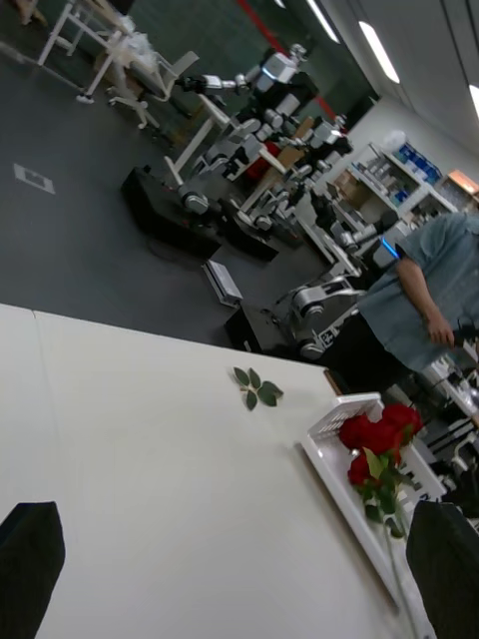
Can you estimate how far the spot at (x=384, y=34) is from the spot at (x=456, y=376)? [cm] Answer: 458.6 cm
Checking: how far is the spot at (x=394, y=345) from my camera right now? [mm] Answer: 1404 mm
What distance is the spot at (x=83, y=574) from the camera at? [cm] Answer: 35.3 cm
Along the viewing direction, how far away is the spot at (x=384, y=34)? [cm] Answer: 490.7 cm
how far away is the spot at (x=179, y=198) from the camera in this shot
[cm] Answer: 306.9 cm
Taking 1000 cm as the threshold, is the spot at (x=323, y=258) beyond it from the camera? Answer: no
